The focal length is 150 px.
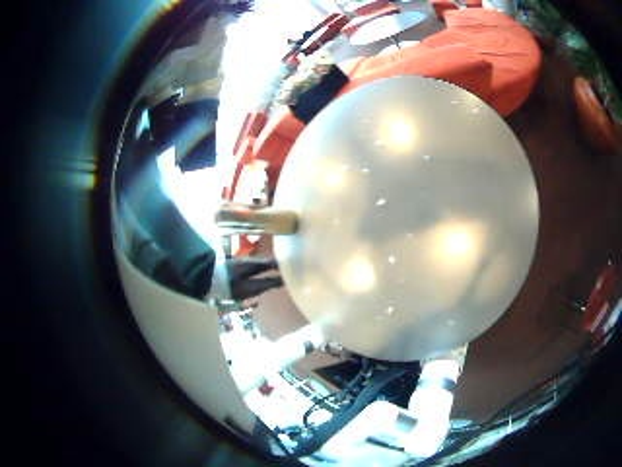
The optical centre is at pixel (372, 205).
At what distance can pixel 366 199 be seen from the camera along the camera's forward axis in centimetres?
36.7

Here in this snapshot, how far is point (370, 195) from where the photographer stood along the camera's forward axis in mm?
363

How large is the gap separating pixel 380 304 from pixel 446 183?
320 millimetres

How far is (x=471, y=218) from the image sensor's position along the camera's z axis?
0.251m

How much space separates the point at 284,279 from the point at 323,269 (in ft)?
0.895

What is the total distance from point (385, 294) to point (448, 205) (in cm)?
24.8

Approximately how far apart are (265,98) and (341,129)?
196.80 inches

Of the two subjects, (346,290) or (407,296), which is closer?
(407,296)

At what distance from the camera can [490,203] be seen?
0.235 metres

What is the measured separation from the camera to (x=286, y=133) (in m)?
1.264

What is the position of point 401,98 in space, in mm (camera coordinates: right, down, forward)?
(79, -304, 350)

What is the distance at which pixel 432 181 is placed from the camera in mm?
294

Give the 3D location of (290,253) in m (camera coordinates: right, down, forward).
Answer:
(-0.326, 0.190, 0.511)

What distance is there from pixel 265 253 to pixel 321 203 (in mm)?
2513

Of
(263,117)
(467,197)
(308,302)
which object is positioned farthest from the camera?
(263,117)

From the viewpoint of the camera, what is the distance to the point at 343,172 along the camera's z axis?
0.416m

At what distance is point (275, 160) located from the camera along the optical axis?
154.1cm

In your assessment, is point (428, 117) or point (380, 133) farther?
point (380, 133)

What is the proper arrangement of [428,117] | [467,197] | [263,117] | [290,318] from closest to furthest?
[467,197], [428,117], [290,318], [263,117]

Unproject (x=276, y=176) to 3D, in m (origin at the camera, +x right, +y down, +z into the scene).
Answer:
(-1.331, -0.409, 1.764)

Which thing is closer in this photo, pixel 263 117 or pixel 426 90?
pixel 426 90

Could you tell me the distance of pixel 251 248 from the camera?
2.115 meters

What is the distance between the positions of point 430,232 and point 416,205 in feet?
0.210
